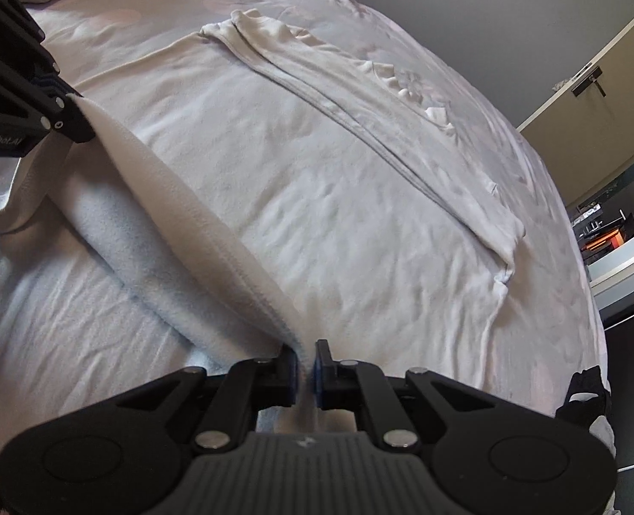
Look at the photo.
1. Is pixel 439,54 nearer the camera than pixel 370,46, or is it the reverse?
pixel 370,46
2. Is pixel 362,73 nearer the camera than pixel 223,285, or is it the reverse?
pixel 223,285
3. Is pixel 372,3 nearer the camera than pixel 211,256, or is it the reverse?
pixel 211,256
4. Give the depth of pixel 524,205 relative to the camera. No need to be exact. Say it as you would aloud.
fifty-two centimetres
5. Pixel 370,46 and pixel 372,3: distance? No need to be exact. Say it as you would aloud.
one hundred twenty-seven centimetres
